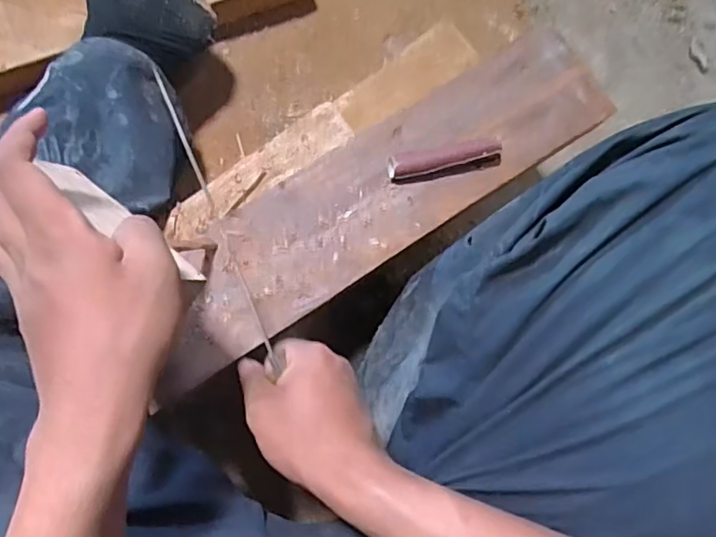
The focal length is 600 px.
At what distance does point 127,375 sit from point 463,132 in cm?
37.9

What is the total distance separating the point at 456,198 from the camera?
0.53 meters

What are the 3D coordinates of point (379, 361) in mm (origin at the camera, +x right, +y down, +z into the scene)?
(21, 90, 581)

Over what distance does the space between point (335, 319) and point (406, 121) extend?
24.9 cm

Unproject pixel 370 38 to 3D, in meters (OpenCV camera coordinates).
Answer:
(0.016, -0.287, 0.749)

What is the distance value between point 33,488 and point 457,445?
232 mm

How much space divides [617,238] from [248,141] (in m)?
0.50

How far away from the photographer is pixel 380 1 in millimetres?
752

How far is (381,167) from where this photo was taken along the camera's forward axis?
533 mm

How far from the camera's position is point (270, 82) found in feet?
2.39

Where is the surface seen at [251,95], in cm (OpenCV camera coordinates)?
(-12.9, -20.9, 72.4)

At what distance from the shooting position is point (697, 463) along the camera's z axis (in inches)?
11.71

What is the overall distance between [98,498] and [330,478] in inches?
5.17

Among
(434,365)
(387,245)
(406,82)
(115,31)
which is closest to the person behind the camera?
(434,365)

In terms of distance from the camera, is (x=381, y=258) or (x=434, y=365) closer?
(x=434, y=365)

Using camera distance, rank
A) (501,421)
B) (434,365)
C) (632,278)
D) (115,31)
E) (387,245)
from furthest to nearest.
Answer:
(115,31) → (387,245) → (434,365) → (501,421) → (632,278)

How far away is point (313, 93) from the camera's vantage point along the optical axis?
73.3 centimetres

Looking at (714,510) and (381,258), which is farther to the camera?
(381,258)

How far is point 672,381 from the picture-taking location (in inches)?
11.84

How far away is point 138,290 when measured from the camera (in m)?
0.28

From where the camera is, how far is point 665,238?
0.30 m

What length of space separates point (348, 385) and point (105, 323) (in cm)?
16.8

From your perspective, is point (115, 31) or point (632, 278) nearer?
point (632, 278)
